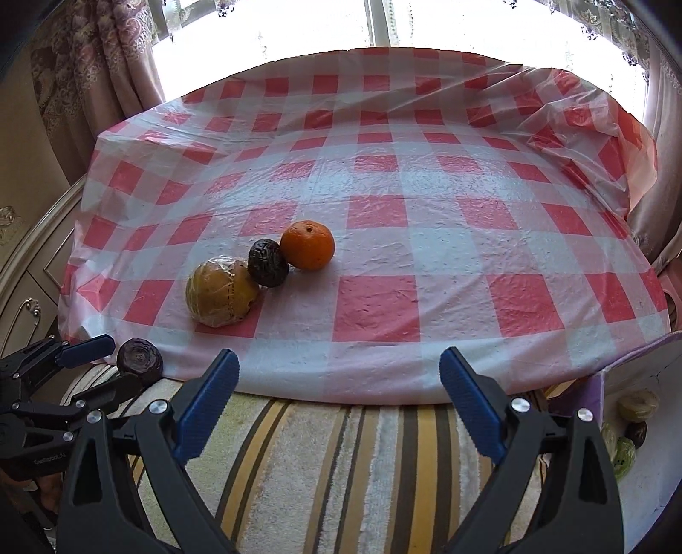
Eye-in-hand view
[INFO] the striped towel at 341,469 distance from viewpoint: 10.2 centimeters
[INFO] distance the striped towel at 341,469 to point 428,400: 6.3 centimeters
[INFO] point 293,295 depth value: 19.6 centimeters
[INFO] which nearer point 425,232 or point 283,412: point 283,412
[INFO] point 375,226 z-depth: 23.4 centimeters
